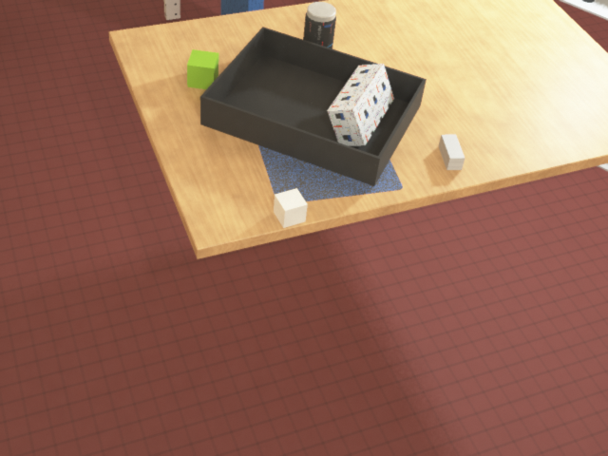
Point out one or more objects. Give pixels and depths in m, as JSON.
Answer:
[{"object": "jar", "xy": [320, 24], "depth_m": 1.915}, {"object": "block", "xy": [451, 152], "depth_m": 1.769}]

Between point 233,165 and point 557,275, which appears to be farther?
point 557,275

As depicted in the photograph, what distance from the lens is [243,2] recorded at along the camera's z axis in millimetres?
3257

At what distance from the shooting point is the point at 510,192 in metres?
3.040

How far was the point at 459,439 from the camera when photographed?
2330 millimetres

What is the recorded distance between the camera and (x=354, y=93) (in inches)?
69.70

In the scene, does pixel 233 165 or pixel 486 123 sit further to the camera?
pixel 486 123

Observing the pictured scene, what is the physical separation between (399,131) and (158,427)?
1071 mm

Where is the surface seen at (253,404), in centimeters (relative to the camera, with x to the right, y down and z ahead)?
(-14.1, 48.8, 235.4)

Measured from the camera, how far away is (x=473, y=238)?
112.76 inches

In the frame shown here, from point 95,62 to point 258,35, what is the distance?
162.0 cm

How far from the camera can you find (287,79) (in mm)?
1947

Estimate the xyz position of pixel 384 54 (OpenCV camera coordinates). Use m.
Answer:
(0.194, -0.419, 2.053)

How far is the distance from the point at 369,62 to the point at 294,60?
7.43 inches

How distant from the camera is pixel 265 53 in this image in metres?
2.000

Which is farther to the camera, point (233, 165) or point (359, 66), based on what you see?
point (359, 66)

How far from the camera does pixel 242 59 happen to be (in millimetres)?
1897

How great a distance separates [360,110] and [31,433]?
124.5 centimetres
